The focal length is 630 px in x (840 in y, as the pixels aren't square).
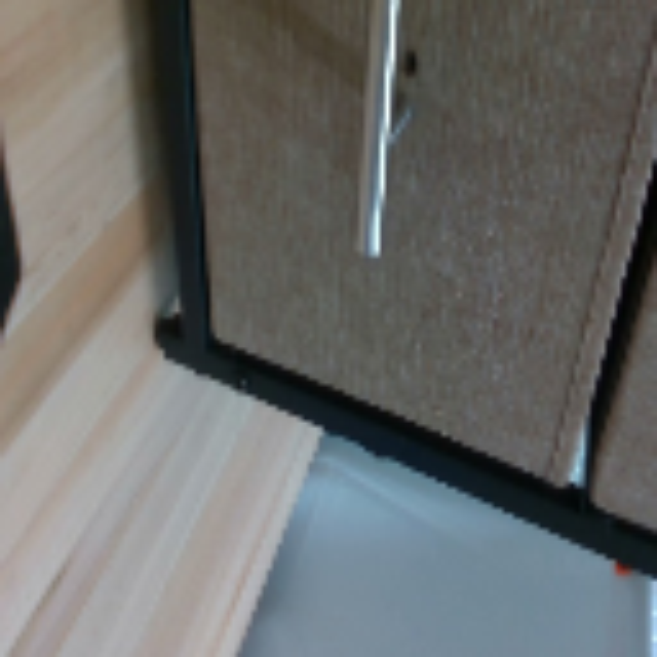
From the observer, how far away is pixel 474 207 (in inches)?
9.76

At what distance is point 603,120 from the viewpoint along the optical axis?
21.6 centimetres

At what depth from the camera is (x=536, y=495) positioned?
0.974 ft

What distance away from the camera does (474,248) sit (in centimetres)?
25.5

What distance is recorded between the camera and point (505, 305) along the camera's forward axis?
0.260 metres

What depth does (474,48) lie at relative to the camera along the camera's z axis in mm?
223

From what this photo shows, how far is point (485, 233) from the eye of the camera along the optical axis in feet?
0.822

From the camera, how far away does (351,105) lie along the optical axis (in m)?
0.251
